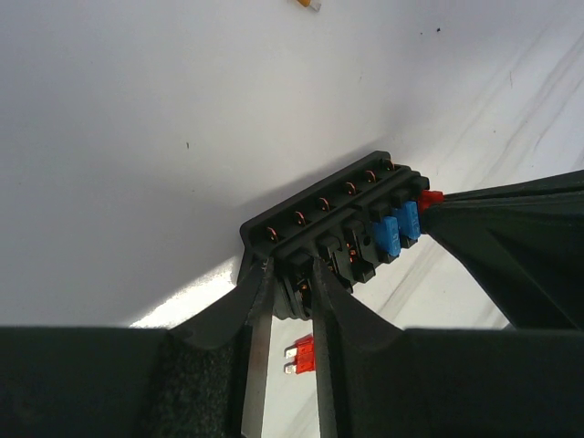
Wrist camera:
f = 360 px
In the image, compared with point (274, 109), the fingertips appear lower.
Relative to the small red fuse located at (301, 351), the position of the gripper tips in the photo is higher.
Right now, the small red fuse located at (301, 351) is 0.068 meters from the gripper tips.
